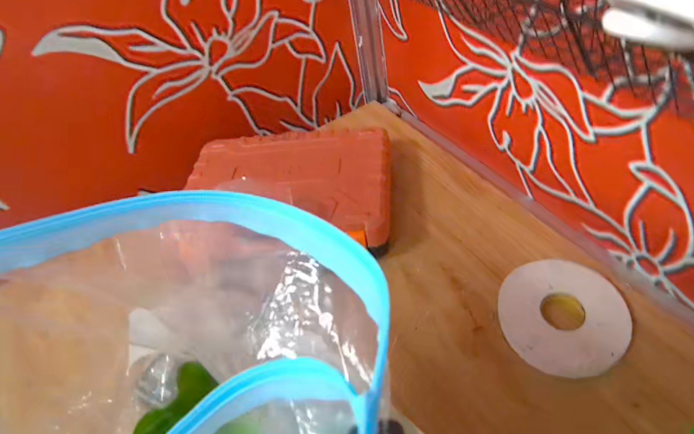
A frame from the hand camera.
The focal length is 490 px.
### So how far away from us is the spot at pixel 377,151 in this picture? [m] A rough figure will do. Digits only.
0.62

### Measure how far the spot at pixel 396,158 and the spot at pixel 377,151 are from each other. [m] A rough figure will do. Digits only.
0.09

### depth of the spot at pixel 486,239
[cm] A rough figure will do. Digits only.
57

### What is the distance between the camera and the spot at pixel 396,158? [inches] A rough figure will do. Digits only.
28

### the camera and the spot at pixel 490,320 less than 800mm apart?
yes

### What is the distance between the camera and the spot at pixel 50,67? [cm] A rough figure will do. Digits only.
60

